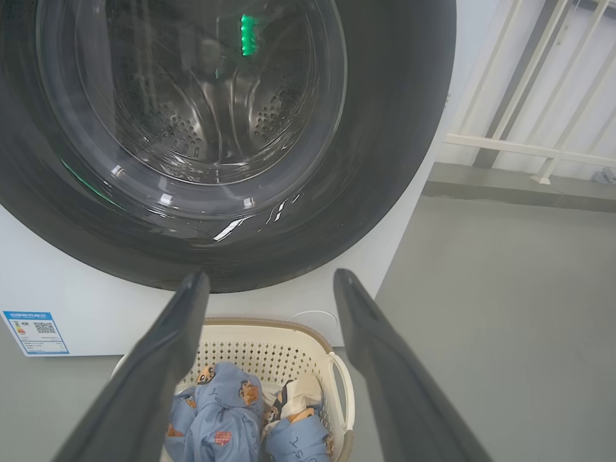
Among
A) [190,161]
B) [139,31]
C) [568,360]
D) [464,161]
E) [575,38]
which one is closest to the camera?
[139,31]

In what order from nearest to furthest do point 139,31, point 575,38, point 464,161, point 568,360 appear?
point 139,31
point 568,360
point 575,38
point 464,161

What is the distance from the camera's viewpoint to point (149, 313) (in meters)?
0.444

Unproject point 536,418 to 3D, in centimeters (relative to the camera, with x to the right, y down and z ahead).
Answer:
(38.9, 32.0, 56.0)

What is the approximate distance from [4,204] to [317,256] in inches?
13.13

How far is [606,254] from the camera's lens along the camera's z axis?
107.2cm

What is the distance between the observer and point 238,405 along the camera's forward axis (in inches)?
15.66

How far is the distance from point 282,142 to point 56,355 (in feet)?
1.587

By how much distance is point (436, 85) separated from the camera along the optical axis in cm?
28.5

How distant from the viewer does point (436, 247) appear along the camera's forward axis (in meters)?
0.953

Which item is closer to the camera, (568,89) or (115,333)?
(115,333)

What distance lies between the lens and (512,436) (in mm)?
526

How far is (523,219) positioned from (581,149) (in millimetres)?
326

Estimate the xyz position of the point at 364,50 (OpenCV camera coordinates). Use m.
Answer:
(0.052, -0.164, 0.285)

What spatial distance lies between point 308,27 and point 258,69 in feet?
0.222

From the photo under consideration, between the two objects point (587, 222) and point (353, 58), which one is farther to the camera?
point (587, 222)

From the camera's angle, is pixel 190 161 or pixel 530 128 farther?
pixel 530 128

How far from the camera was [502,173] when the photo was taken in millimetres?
1307

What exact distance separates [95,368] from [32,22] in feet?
1.576

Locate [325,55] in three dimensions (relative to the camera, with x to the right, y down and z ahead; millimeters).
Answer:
(17, -174, 308)

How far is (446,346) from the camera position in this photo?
0.654 metres

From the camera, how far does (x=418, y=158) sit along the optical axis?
0.323 metres

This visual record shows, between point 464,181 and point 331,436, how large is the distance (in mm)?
1139
